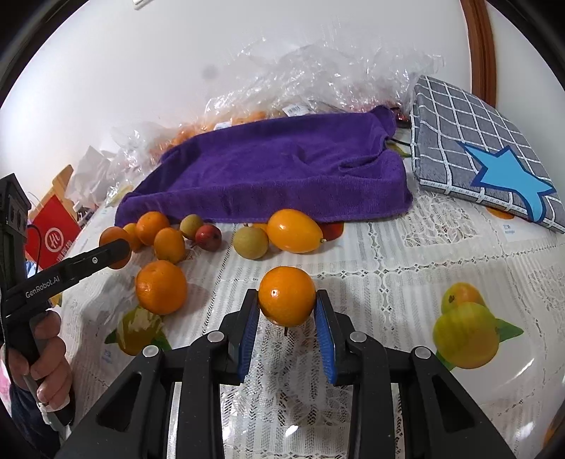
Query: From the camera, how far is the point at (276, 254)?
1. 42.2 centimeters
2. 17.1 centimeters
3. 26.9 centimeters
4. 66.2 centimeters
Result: 2
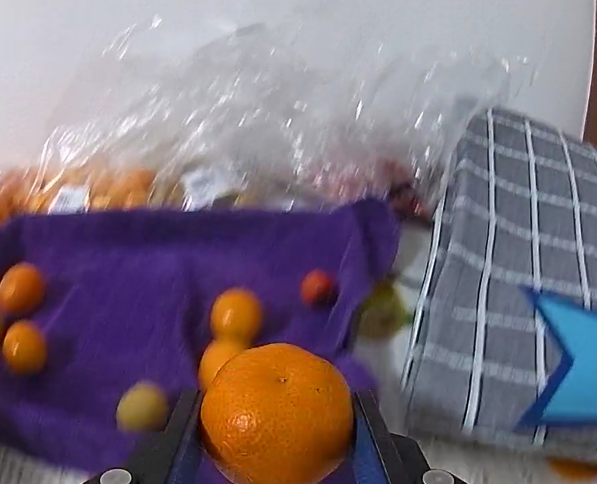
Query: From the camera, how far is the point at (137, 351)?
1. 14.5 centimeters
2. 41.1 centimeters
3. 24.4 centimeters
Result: 3
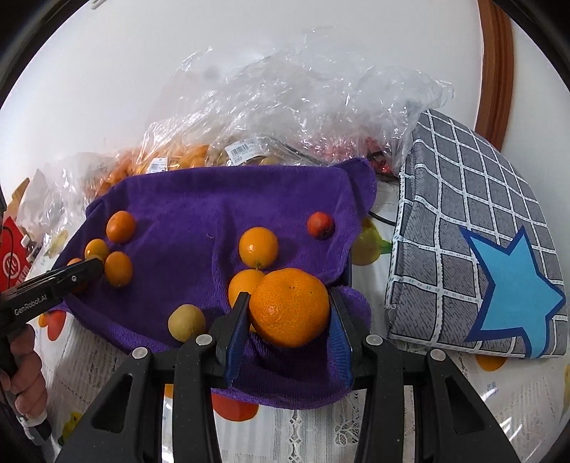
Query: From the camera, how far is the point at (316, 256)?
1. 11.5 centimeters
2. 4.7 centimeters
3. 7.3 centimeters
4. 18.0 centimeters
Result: 4
